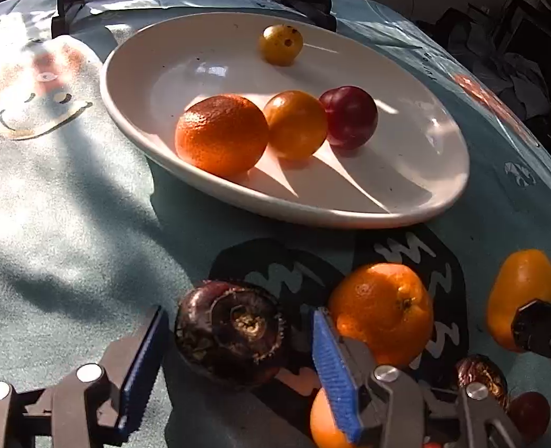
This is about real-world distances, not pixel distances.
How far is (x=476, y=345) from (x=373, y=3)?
2.270ft

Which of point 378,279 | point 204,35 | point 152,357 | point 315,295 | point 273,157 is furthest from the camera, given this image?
point 204,35

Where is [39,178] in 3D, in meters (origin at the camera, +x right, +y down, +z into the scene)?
(-0.126, -0.026, 0.139)

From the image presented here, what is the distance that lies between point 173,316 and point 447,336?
5.35 inches

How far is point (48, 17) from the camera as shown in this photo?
28.5cm

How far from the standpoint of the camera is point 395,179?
0.195 m

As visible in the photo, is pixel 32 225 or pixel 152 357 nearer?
pixel 152 357

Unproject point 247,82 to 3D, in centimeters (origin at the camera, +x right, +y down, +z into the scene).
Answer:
(-1.9, -10.9, 23.1)

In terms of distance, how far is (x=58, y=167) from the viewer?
147 mm

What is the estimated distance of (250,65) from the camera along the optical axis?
9.90 inches

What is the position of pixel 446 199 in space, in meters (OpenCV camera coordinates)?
(0.090, -0.013, 0.153)

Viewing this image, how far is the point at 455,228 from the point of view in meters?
0.194

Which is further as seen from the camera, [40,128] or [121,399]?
[40,128]

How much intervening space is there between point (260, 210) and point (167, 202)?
5.2 centimetres

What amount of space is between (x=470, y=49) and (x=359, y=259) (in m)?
1.197

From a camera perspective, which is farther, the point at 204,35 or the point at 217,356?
the point at 204,35

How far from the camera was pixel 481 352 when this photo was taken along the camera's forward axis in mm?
145

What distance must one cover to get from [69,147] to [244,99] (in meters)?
0.106

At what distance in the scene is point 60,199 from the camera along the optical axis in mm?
136

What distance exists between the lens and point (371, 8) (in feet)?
1.787

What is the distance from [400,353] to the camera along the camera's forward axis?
10.3 cm

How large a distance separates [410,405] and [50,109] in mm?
248

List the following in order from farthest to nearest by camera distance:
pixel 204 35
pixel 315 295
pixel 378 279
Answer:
pixel 204 35 > pixel 315 295 > pixel 378 279
